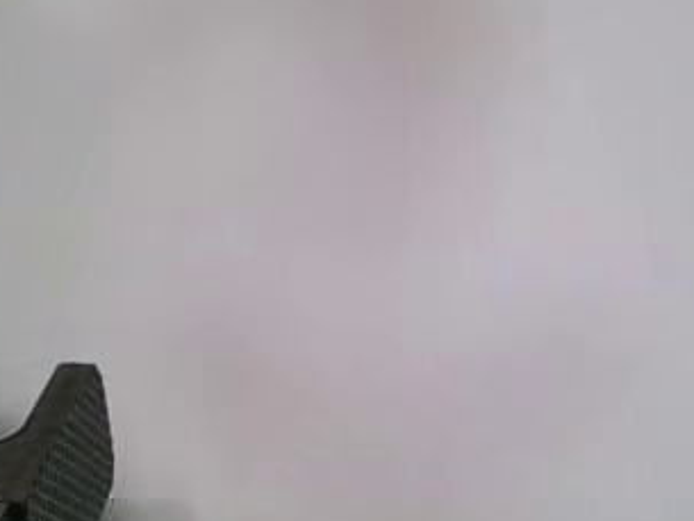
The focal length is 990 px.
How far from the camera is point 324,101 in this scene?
0.437m

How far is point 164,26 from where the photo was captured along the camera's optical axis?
456 millimetres

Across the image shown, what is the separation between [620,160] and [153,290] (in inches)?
7.93

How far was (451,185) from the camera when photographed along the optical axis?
16.46 inches

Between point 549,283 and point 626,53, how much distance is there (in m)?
0.115

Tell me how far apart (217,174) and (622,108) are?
0.176m

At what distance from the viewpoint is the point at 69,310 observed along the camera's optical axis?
404mm

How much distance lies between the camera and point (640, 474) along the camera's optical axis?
36.6 cm

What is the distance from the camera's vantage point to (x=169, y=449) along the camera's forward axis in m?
0.380

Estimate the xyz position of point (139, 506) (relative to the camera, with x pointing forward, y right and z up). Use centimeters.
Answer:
(37.1, -7.9, -9.4)

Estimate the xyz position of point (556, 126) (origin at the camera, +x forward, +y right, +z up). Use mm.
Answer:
(427, 89, 57)

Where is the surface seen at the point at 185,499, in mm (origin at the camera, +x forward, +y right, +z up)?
(371, -61, -91)

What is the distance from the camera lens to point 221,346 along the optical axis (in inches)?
15.53

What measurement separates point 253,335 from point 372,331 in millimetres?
47

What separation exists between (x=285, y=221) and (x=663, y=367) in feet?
0.533

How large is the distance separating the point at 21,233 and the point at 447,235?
0.584 ft

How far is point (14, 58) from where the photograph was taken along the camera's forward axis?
45.3cm

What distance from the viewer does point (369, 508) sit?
367mm
